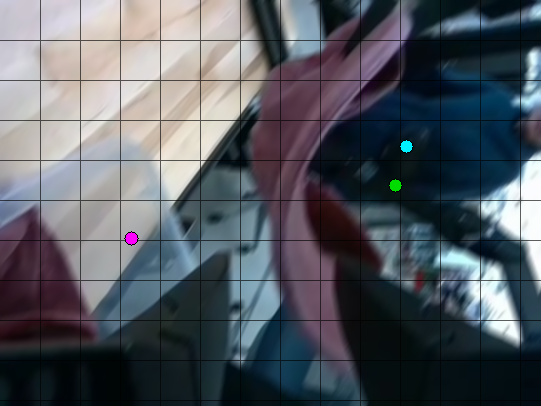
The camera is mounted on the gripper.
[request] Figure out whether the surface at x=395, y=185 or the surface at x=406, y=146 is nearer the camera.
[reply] surface at x=395, y=185
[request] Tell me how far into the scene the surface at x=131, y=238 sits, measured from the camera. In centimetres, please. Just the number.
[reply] 43.6
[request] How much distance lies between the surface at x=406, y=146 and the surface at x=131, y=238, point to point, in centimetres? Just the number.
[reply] 97.0
